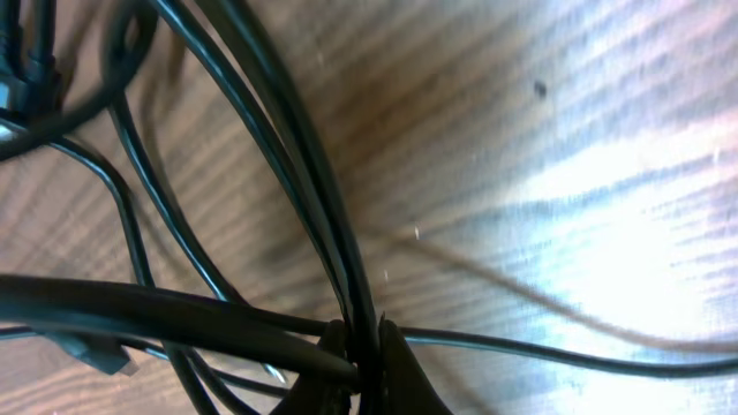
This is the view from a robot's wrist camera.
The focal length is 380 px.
**Question:** Could you estimate how far the point at (609, 58) is from the camera, in cm?
**Answer:** About 8.9 cm from the camera.

**Question:** What's the camera depth reading for the point at (653, 83), in cm?
**Answer:** Its depth is about 8.9 cm.

**Question:** How much distance separates the camera from the point at (75, 142), in cm?
**Answer:** The depth is 13.0 cm.

